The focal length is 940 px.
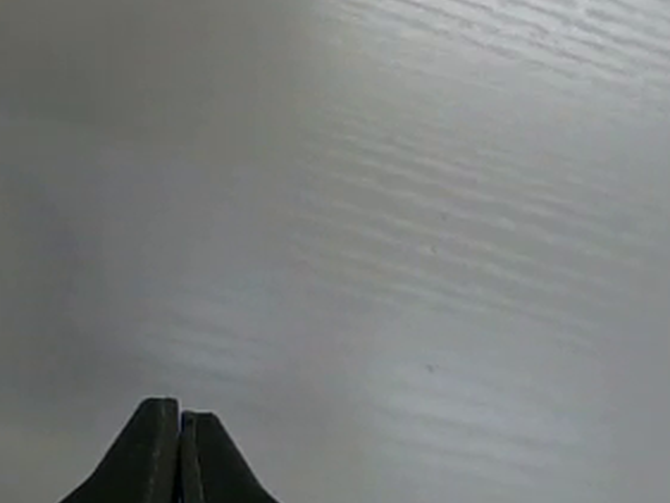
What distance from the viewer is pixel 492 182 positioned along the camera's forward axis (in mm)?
205

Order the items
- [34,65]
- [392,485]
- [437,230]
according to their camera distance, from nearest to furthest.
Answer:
[34,65], [437,230], [392,485]

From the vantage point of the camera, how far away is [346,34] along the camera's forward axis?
19.2 centimetres

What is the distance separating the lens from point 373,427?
0.22 m

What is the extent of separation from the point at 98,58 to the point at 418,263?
0.266 feet

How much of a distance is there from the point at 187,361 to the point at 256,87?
6.4cm

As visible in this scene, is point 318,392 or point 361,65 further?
point 318,392

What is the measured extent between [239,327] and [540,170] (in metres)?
0.07

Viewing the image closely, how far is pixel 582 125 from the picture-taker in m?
0.20

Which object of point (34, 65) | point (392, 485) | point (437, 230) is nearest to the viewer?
point (34, 65)

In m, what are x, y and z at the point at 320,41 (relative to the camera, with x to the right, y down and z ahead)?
(-0.003, -0.042, 0.192)

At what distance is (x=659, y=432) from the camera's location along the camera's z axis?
0.753 feet

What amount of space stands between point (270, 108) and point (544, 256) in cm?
6.8

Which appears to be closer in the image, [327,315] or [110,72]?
[110,72]

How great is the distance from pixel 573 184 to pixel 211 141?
3.02 inches

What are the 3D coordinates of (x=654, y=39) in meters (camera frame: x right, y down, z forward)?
(0.062, -0.042, 0.198)

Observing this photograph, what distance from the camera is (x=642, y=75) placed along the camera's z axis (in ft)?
0.66

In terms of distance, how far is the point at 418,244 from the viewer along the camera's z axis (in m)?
0.21

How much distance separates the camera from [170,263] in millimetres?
205

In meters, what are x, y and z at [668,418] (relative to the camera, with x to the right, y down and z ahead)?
(0.076, 0.039, 0.228)

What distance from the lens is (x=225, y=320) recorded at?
21.1 cm

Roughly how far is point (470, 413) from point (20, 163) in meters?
0.12

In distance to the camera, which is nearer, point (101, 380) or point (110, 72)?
point (110, 72)
